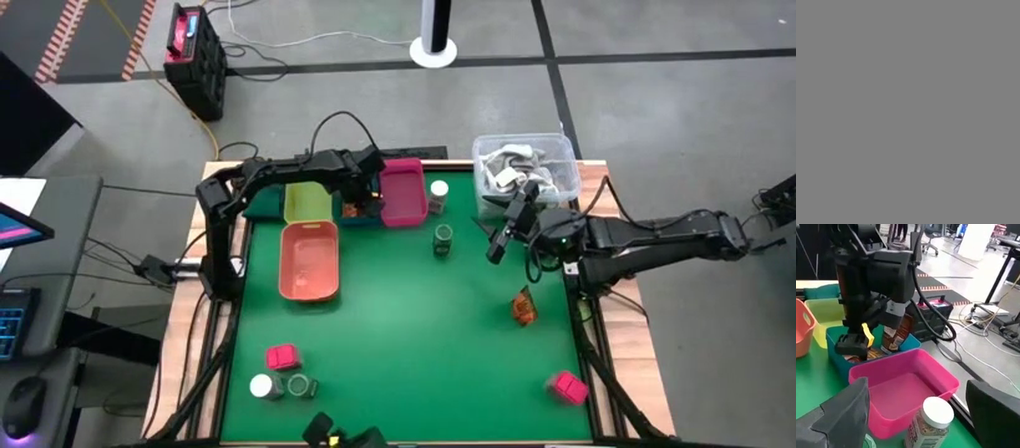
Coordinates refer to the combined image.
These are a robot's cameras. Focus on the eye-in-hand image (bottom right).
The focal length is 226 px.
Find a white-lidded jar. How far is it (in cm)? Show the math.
Position in the image: (927, 424)
Endpoints: (911, 422), (944, 439)
Span in the image = √((944 − 911)² + (439 − 422)²) = 37 px
Physical span ≈ 5.2 cm
Distance = focal length × physical span ÷ span in the image = 226 × 5.2 ÷ 37 = 31.8 cm
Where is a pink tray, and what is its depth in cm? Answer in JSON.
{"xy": [906, 389], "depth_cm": 47.8}
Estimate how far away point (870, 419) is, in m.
0.37
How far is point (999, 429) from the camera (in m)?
0.08
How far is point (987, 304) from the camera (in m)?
3.33
